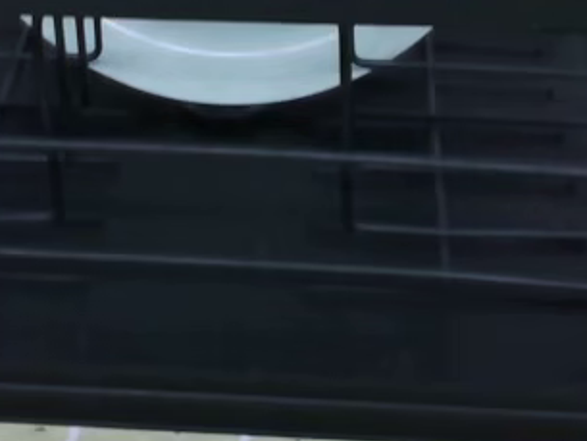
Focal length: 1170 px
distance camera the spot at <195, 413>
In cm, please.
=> 32.7
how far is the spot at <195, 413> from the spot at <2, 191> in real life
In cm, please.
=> 11.6
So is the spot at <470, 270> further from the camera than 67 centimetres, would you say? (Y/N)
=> N.
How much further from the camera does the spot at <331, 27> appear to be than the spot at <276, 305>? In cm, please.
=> 6.5
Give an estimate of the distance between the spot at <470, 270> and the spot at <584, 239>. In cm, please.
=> 4.1
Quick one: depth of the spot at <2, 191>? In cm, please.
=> 39.2
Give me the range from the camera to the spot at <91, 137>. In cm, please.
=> 41.7
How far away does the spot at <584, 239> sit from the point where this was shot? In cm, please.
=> 38.5
